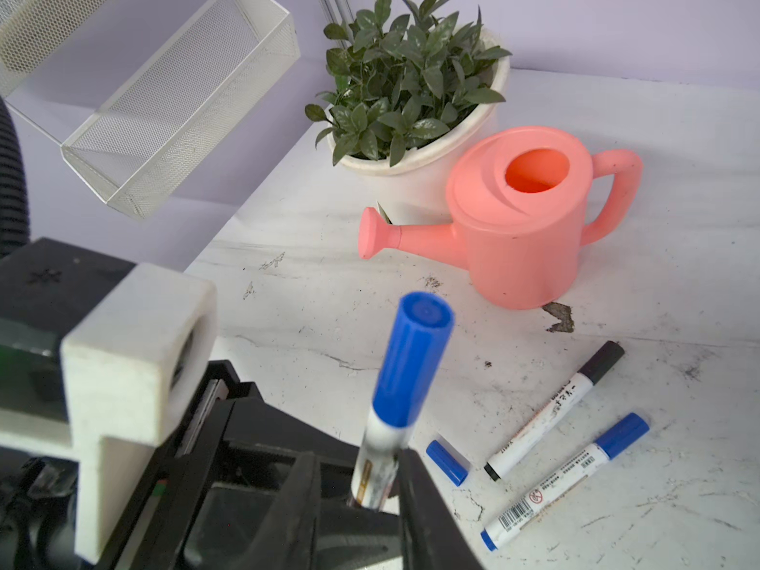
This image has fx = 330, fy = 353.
Question: The loose blue cap @ <448, 462> stays where it is. Does the blue-capped pen @ <569, 472> need to be moved left or right to reach it?
Answer: left

Question: Would you say the black-capped pen @ <553, 412> sits to the right of the claw?
Answer: Yes.

